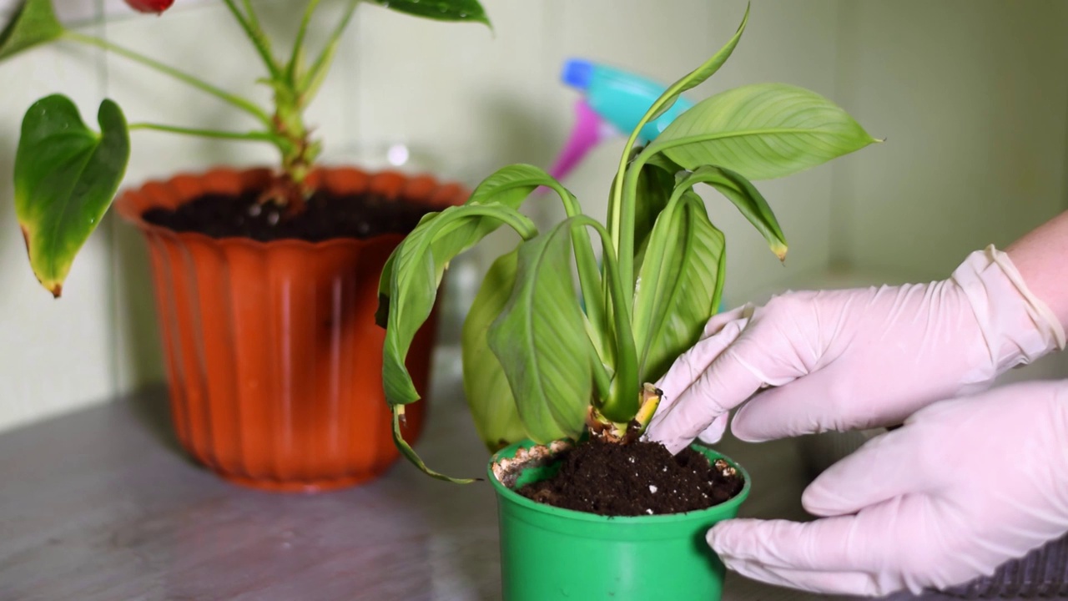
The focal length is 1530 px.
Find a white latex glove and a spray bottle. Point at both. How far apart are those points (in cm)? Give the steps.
White latex glove: pixel (854, 355), depth ≈ 72.9 cm
Spray bottle: pixel (609, 110), depth ≈ 86.7 cm
Gap in the image plane ≈ 17.4 cm
Depth gap = 86.7 - 72.9 = 13.8 cm
Distance = √(gap in the image plane² + depth gap²) = √(17.4² + 13.8²) = 22.2 cm
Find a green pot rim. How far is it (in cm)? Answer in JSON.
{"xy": [618, 517], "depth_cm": 64.1}
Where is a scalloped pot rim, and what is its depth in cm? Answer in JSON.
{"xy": [259, 175], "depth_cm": 91.7}
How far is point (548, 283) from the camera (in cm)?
61.5
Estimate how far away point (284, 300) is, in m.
0.819
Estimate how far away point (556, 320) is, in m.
0.611
